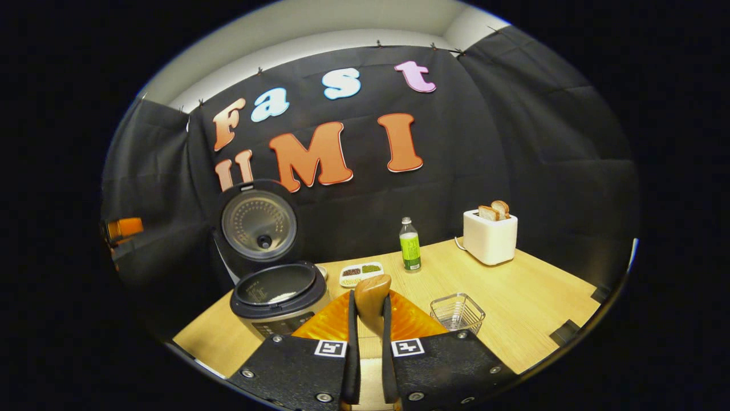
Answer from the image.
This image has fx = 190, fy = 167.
Q1. The wooden spoon at pixel column 372, row 300 to the surface at column 487, row 158, how far in centimetres? No need to be exact. Digits only.
A1. 98

Q2. From this vantage point, how far off is the surface at column 522, row 188 in centimetres? No need to be exact. Digits only.
A2. 67

Q3. Please estimate how far the surface at column 522, row 188 lies from the surface at column 513, row 260. I need it in centimetres. No need to be exact. Digits only.
A3. 48

Q4. Which one is deeper in the image, the surface at column 268, row 142 or the wooden spoon at pixel column 372, row 300?
A4. surface at column 268, row 142

Q5. At what distance from the camera does the surface at column 492, row 257 appear in centimetres? No need to be exact. Digits only.
A5. 46

Q6. What's the camera's distance to the surface at column 284, row 80 in centimetres? No need to be exact. Digits only.
A6. 68

Q7. Let me know the depth of the surface at column 513, row 260. I need it in centimetres. No need to be exact. Digits only.
A7. 45

